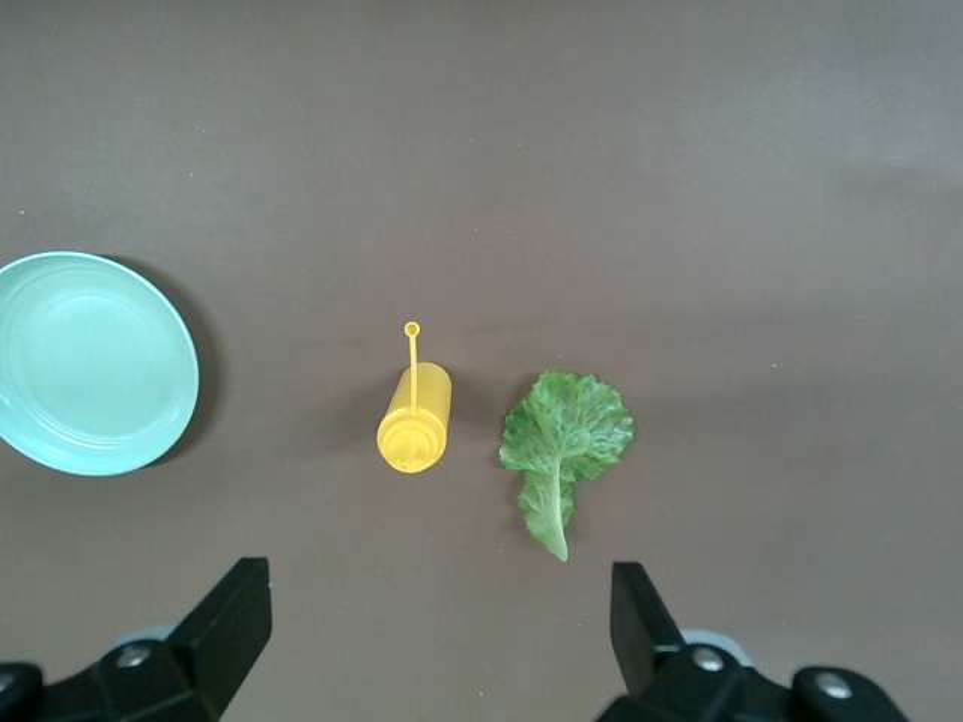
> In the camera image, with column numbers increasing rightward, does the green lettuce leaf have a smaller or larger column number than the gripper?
larger
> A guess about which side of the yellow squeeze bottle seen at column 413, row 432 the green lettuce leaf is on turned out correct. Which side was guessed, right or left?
right
